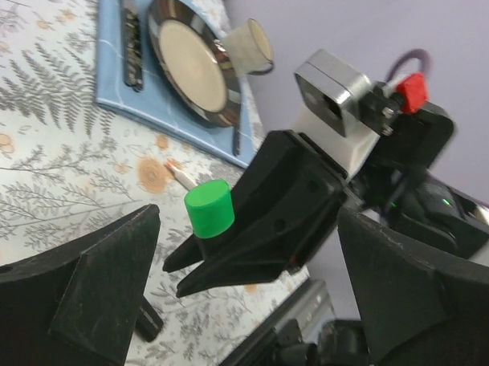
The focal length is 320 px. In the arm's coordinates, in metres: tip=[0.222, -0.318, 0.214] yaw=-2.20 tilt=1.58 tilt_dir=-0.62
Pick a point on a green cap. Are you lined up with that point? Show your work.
Green cap: pixel (209, 207)
Where the gripper would land if lowered vertically: (21, 292)
Gap right in the image ≈ -0.001 m
Gap up in the image ≈ 0.013 m
Image right, in the arm's axes = (cos(yaw), sin(yaw)) = (cos(-2.20), sin(-2.20)) = (-0.589, -0.808)
Image up, in the arm's axes = (-sin(yaw), cos(yaw)) = (0.808, -0.589)
Move = gap right × image right + gap up × image up = -0.001 × (-0.589, -0.808) + 0.013 × (0.808, -0.589) = (0.011, -0.007) m
Goal = tip + move = (0.222, -0.318) + (0.011, -0.007) = (0.233, -0.325) m
Length of the move = √(0.011² + (-0.007)²) = 0.013 m
Lined up (within 0.02 m)? 0.013 < 0.02, so yes
